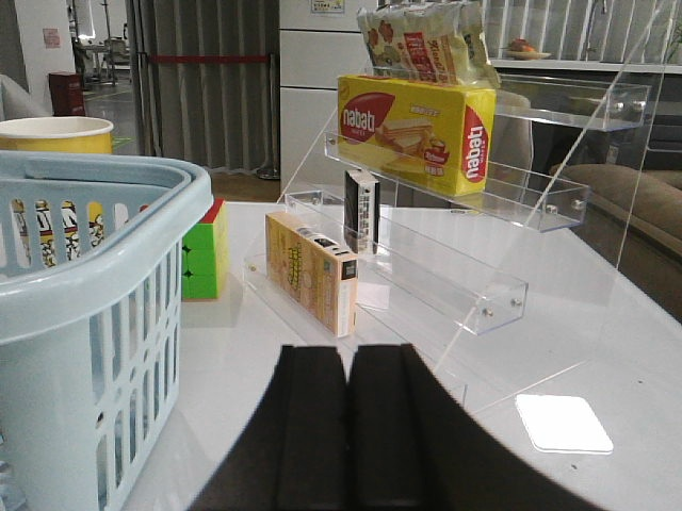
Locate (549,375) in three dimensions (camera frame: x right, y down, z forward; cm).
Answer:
(18.8, 11.7, 46.9)

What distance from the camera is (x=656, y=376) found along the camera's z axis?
0.47 metres

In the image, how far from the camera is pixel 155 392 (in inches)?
13.78

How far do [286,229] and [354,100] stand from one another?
6.15 inches

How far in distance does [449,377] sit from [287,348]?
1.211 ft

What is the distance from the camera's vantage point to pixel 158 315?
1.086ft

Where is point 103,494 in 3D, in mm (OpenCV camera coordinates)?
(-125, 134, 282)

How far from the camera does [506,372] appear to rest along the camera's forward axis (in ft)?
1.54

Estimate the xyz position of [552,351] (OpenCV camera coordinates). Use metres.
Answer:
(0.206, 0.104, 0.506)

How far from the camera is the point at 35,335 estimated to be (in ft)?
0.63

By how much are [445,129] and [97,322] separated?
324mm

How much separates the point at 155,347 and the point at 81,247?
0.12 metres

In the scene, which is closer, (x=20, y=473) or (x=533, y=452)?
(x=20, y=473)

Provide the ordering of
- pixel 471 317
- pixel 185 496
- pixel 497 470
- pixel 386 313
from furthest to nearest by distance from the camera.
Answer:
pixel 386 313
pixel 471 317
pixel 185 496
pixel 497 470

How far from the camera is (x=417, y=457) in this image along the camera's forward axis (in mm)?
82

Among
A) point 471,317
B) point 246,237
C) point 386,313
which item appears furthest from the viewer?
point 246,237

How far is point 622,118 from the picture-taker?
0.40m

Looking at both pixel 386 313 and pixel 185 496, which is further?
pixel 386 313

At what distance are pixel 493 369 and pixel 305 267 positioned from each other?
0.20 meters

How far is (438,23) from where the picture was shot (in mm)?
488

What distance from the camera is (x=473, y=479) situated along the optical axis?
0.233ft

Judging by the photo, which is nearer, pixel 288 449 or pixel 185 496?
pixel 288 449

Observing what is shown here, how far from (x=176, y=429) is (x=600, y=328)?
1.399 ft
